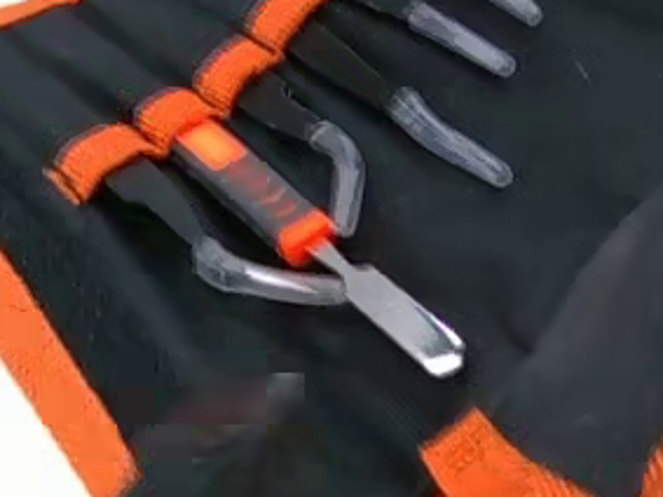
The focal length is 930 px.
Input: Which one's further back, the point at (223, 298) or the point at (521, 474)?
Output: The point at (223, 298) is further away.
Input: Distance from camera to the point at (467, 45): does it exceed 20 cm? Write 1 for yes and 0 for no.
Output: 0
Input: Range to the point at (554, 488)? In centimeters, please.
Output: Looks like 9.1 cm.
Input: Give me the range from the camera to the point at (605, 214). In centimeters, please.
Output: It's 12.6 cm away.
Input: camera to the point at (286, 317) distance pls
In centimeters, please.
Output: Somewhere near 13.4 cm.
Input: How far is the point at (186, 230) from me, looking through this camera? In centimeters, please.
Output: 14.3 cm, roughly.
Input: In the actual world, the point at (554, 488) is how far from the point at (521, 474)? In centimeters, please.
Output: About 0.5 cm, straight-line.
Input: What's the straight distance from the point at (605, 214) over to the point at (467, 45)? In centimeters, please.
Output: 4.1 cm or so.
